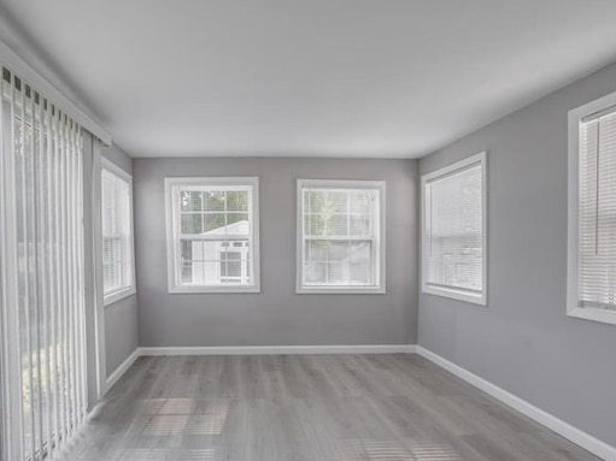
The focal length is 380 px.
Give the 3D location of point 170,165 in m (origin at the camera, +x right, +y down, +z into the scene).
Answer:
(-1.69, -0.80, 4.69)

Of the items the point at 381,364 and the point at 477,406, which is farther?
the point at 381,364

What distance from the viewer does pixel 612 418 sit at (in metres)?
2.41

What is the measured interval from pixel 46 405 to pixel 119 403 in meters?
1.00

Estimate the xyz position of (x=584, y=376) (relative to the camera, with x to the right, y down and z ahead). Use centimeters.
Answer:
(184, 97, 261)

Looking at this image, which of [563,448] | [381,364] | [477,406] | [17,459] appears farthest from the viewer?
[381,364]

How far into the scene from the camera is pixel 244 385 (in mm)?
3667

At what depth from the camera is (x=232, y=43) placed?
208cm

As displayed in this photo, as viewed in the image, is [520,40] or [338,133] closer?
[520,40]

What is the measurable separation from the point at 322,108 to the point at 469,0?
1.49 meters

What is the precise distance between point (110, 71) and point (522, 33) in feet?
7.76

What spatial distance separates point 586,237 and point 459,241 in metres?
1.55

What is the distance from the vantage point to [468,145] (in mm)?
3955

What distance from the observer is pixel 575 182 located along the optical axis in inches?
106

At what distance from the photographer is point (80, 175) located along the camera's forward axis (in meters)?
2.90

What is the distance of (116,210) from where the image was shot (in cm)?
414

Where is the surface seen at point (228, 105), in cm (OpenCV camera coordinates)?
(-62, -98, 300)

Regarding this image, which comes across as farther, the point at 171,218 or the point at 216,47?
the point at 171,218

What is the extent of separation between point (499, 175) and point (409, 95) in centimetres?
124

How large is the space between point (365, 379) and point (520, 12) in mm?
3290

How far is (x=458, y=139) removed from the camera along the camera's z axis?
410cm

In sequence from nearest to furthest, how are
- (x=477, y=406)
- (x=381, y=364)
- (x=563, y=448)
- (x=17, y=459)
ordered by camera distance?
(x=17, y=459), (x=563, y=448), (x=477, y=406), (x=381, y=364)

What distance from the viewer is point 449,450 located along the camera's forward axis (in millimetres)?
2555
